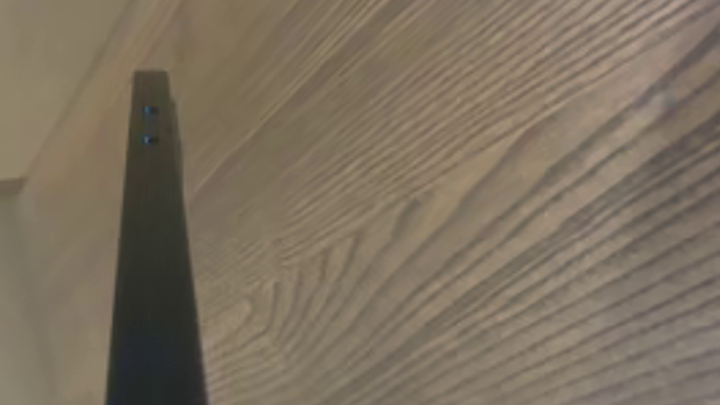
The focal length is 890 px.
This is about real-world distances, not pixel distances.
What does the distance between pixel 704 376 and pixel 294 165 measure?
0.850ft

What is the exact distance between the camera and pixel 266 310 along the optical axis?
57.1 cm

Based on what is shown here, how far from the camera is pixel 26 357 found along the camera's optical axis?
92.9cm

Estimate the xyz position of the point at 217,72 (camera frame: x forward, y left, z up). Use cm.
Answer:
(58.5, 9.5, 8.7)

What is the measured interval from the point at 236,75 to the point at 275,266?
12.5 centimetres

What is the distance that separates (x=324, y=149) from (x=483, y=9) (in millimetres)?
136

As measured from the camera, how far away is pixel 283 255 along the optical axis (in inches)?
21.57

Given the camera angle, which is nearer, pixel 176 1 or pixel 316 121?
pixel 316 121

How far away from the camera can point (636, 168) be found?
0.350 m

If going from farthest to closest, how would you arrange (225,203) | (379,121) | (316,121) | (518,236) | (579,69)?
(225,203)
(316,121)
(379,121)
(518,236)
(579,69)

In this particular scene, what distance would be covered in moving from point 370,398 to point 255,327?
118mm

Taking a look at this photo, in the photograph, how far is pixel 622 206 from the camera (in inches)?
14.09

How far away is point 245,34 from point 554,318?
0.880 feet

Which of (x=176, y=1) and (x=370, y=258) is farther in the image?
(x=176, y=1)

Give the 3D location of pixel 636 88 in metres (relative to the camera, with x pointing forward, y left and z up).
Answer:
(0.346, -0.097, 0.041)

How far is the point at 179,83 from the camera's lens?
631 mm

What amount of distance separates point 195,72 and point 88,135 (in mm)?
216

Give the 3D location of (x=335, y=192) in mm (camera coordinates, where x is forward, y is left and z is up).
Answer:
(499, 16, 5)

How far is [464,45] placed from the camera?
16.12 inches

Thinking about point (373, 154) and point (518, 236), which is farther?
point (373, 154)

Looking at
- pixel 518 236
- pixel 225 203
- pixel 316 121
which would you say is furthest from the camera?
pixel 225 203

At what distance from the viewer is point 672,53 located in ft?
1.096

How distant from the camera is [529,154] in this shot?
0.388m
